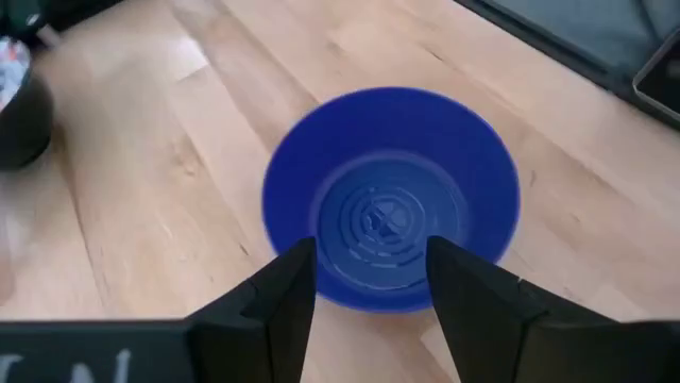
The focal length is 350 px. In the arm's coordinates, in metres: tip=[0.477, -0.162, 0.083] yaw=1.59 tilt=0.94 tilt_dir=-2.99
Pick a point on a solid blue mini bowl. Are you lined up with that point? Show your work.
Solid blue mini bowl: pixel (393, 173)
Going straight down, the gripper lands at: (391, 318)
Error right in the picture ~ 0.008 m
Error up in the picture ~ 0.084 m
Picture right, in the arm's axes = (cos(yaw), sin(yaw)) = (cos(1.59), sin(1.59)) = (-0.019, 1.000)
Picture up, in the arm's axes = (-sin(yaw), cos(yaw)) = (-1.000, -0.019)
Move = error right * picture right + error up * picture up = 0.008 * (-0.019, 1.000) + 0.084 * (-1.000, -0.019) = (-0.084, 0.006) m
Target = tip + move = (0.477, -0.162) + (-0.084, 0.006) = (0.393, -0.156) m
Distance to move = sqrt((-0.084)**2 + 0.006**2) = 0.084 m
Lined up (within 0.02 m)? 0.084 >= 0.02, so no
